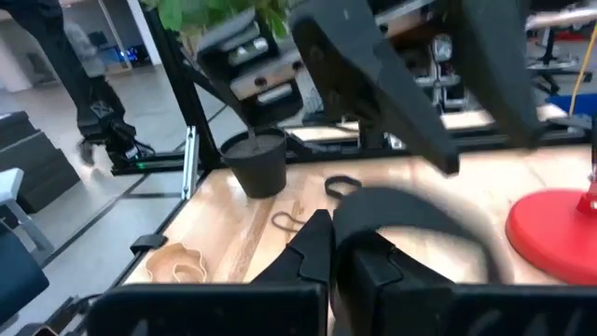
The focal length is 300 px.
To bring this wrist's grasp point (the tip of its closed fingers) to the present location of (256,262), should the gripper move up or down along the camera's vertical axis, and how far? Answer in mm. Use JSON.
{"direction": "down", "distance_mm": 110}

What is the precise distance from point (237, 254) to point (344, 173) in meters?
0.25

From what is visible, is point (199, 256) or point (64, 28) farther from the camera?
point (64, 28)

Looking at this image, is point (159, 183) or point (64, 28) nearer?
point (64, 28)

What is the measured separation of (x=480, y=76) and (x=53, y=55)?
77.6cm

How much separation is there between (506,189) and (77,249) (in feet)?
7.44

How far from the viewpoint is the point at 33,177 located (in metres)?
2.40

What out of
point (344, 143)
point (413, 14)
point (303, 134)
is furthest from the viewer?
point (303, 134)

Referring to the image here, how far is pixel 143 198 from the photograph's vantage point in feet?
7.49

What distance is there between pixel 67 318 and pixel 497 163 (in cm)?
66.6

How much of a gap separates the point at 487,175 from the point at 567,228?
0.16 metres

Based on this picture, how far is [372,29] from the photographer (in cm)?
11.5

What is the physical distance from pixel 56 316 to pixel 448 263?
47.3 centimetres

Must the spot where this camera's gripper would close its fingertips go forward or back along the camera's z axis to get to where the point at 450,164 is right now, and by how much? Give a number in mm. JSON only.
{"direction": "back", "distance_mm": 18}

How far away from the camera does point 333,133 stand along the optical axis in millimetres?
714

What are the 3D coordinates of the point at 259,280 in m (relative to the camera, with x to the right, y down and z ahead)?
(-0.008, 0.022, 0.060)

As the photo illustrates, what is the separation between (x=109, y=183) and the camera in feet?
8.59

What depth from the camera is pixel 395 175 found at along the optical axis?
0.54 meters

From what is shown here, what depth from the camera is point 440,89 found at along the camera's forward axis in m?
2.02

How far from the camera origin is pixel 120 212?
7.112 feet

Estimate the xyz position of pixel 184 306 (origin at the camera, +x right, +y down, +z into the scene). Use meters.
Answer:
(-0.014, 0.016, 0.035)

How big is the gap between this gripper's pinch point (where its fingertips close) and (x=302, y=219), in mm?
376

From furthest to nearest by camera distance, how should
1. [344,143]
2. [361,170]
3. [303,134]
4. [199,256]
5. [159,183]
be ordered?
[159,183]
[303,134]
[344,143]
[361,170]
[199,256]

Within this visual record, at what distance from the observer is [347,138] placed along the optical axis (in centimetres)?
65.3

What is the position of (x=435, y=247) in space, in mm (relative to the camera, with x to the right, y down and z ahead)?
(173, 99, 383)

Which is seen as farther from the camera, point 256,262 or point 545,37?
point 545,37

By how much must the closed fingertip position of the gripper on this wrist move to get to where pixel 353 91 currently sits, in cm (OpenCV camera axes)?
(1.2, -5.2, 2.1)
